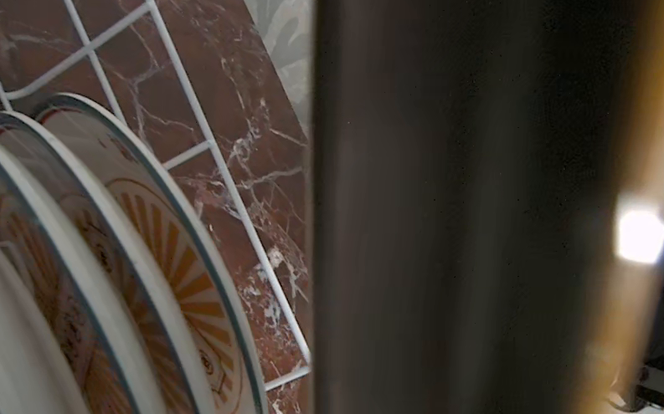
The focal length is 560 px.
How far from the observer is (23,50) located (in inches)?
16.12

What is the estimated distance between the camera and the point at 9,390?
0.134m

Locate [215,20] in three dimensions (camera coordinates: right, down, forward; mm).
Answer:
(-126, -192, 642)

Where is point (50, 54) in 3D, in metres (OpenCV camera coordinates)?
(-0.203, -0.103, 0.428)

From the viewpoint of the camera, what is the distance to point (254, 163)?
0.599m

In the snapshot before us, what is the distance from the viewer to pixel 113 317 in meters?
0.161

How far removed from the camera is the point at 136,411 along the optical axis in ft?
0.519

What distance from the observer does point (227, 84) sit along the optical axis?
61.4 centimetres

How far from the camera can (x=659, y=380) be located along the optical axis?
9.27 inches

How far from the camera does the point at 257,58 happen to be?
2.257ft

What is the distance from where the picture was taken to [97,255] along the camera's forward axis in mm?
179
